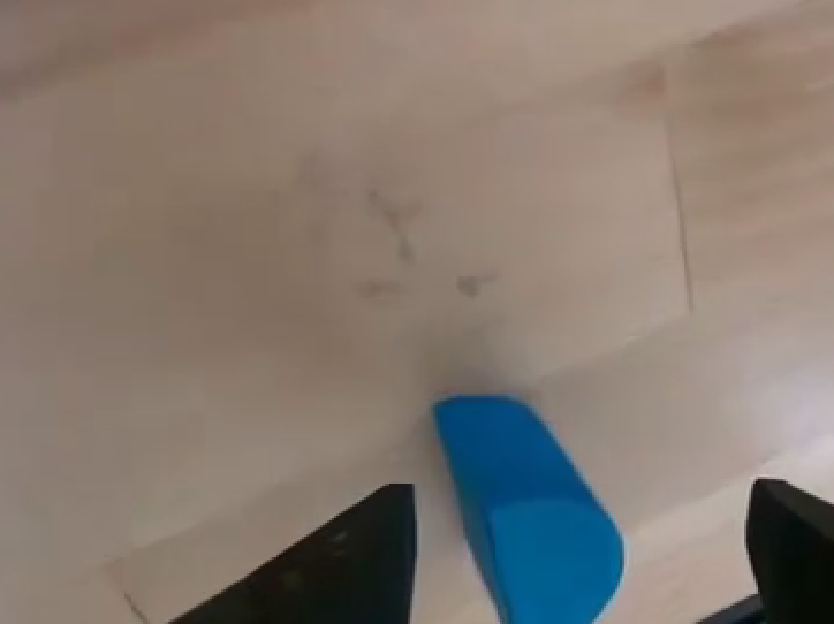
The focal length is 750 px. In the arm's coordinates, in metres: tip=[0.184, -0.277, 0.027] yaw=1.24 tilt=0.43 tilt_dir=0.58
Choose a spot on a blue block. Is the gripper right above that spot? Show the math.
Blue block: at (531, 553)
Spot straight below the gripper: (552, 482)
Gap right in the picture ~ -0.005 m
Gap up in the picture ~ -0.010 m
Picture right, in the arm's axes = (cos(yaw), sin(yaw)) = (cos(1.24), sin(1.24)) = (0.325, 0.946)
Picture up, in the arm's axes = (-sin(yaw), cos(yaw)) = (-0.946, 0.325)
Move = gap right * picture right + gap up * picture up = -0.005 * (0.325, 0.946) + (-0.010) * (-0.946, 0.325) = (0.008, -0.008) m
New position = tip + move = (0.184, -0.277) + (0.008, -0.008) = (0.192, -0.285) m
Distance to move = sqrt(0.008**2 + (-0.008)**2) = 0.011 m
Lined up (within 0.02 m)? 0.011 < 0.02, so yes
